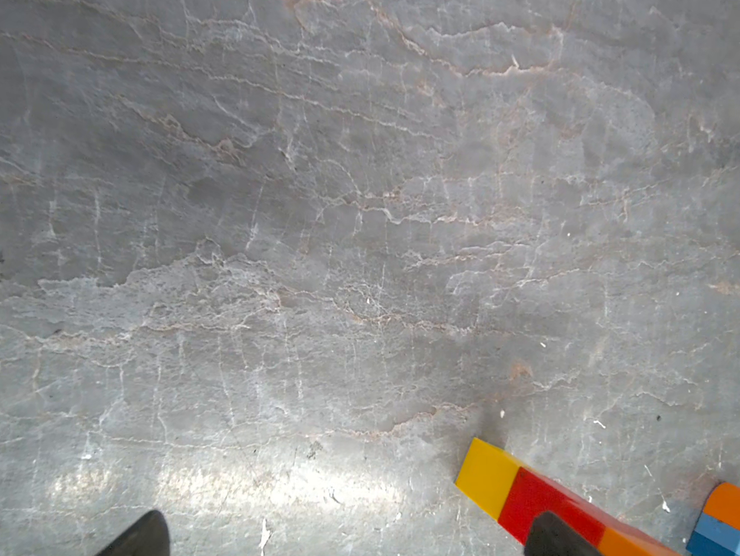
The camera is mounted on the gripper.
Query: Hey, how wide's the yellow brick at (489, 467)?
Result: 33 mm
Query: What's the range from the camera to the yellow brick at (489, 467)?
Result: 223 mm
